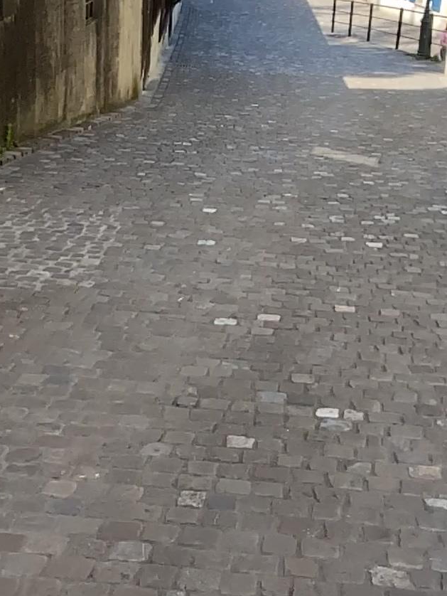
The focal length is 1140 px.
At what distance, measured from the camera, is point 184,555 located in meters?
2.83

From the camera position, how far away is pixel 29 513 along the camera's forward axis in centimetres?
301

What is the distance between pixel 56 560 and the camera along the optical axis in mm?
2785

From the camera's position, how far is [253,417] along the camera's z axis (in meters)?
3.69

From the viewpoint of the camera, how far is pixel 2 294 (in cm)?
487

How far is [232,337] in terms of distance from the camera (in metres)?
4.45

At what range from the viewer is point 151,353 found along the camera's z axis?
4244 mm

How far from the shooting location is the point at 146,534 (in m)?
2.92

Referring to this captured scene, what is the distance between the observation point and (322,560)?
2.83m
